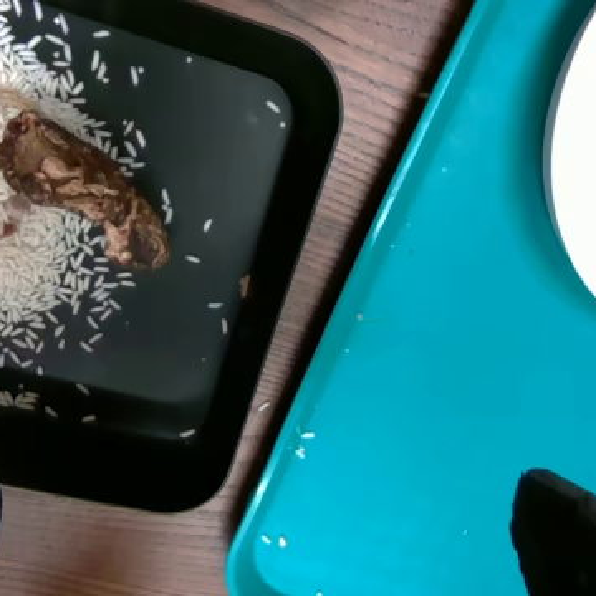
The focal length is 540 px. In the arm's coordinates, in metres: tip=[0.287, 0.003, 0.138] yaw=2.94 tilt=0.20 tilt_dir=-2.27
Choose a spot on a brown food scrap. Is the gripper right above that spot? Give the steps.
Brown food scrap: pixel (55, 168)
Going straight down, the gripper lands at: (224, 287)
Error right in the picture ≈ -0.059 m
Error up in the picture ≈ 0.051 m
Picture right, in the arm's axes = (cos(yaw), sin(yaw)) = (cos(2.94), sin(2.94)) = (-0.980, 0.200)
Picture up, in the arm's axes = (-sin(yaw), cos(yaw)) = (-0.200, -0.980)
Move = error right × picture right + error up × picture up = -0.059 × (-0.980, 0.200) + 0.051 × (-0.200, -0.980) = (0.048, -0.062) m
New position = tip + move = (0.287, 0.003) + (0.048, -0.062) = (0.335, -0.059) m
Distance to move = √(0.048² + (-0.062)²) = 0.078 m
Lined up (within 0.02 m)? 0.078 ≥ 0.02, so no
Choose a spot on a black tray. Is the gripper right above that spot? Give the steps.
Black tray: pixel (169, 378)
Going straight down, the gripper lands at: (224, 287)
Error right in the picture ≈ -0.025 m
Error up in the picture ≈ -0.042 m
Picture right, in the arm's axes = (cos(yaw), sin(yaw)) = (cos(2.94), sin(2.94)) = (-0.980, 0.200)
Picture up, in the arm's axes = (-sin(yaw), cos(yaw)) = (-0.200, -0.980)
Move = error right × picture right + error up × picture up = -0.025 × (-0.980, 0.200) + (-0.042) × (-0.200, -0.980) = (0.033, 0.036) m
New position = tip + move = (0.287, 0.003) + (0.033, 0.036) = (0.320, 0.039) m
Distance to move = √(0.033² + 0.036²) = 0.049 m
Lined up (within 0.02 m)? 0.049 ≥ 0.02, so no
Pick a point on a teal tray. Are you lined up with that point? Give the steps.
Teal tray: pixel (482, 379)
Going straight down, the gripper lands at: (224, 287)
Error right in the picture ≈ 0.124 m
Error up in the picture ≈ -0.048 m
Picture right, in the arm's axes = (cos(yaw), sin(yaw)) = (cos(2.94), sin(2.94)) = (-0.980, 0.200)
Picture up, in the arm's axes = (-sin(yaw), cos(yaw)) = (-0.200, -0.980)
Move = error right × picture right + error up × picture up = 0.124 × (-0.980, 0.200) + (-0.048) × (-0.200, -0.980) = (-0.112, 0.072) m
New position = tip + move = (0.287, 0.003) + (-0.112, 0.072) = (0.175, 0.075) m
Distance to move = √((-0.112)² + 0.072²) = 0.133 m
Lined up (within 0.02 m)? 0.133 ≥ 0.02, so no
